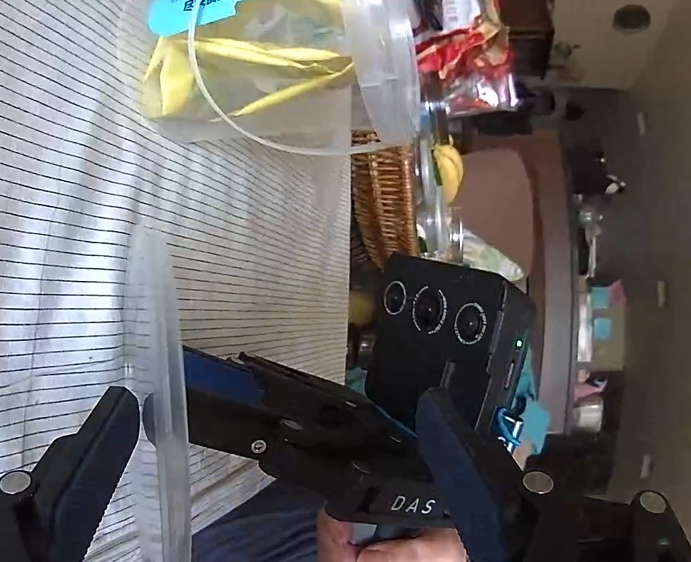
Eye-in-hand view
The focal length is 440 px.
distance camera to the surface at [434, 560]: 0.178 m.
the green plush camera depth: Not visible.
wicker basket pixel: [381, 201]
